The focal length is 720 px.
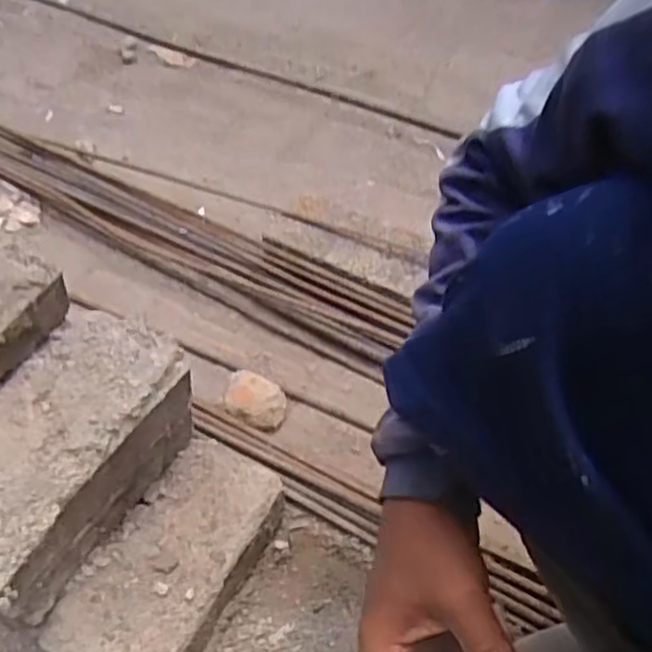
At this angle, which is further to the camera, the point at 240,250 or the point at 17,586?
the point at 240,250

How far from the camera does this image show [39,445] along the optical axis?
50.6 centimetres

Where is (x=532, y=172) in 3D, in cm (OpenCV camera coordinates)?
(9.7, -7.2, 33.8)

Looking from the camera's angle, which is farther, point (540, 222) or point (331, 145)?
point (331, 145)

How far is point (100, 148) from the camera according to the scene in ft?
3.418

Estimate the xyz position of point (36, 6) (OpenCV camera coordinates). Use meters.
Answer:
(-0.548, -0.606, 1.353)

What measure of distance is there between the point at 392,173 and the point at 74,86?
556 millimetres

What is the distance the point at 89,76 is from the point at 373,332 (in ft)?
2.388

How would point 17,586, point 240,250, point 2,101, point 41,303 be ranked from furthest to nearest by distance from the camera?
point 2,101 → point 240,250 → point 41,303 → point 17,586

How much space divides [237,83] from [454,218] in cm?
89.9

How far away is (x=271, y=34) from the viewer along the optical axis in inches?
51.41

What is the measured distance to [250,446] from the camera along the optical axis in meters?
0.707

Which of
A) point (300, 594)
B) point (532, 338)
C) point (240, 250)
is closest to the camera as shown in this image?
point (532, 338)

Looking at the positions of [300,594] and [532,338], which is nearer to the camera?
[532,338]

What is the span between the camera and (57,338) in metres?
0.569

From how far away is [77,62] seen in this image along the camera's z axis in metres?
1.200

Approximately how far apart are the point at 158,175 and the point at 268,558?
547 millimetres

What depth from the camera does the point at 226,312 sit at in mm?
858

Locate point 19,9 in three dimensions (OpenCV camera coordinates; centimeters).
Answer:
(-58.4, -60.2, 135.9)

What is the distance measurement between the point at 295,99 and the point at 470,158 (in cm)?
80.8

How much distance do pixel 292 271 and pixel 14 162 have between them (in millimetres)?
469

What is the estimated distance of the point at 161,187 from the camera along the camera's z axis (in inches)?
37.51

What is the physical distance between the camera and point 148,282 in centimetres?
90.4
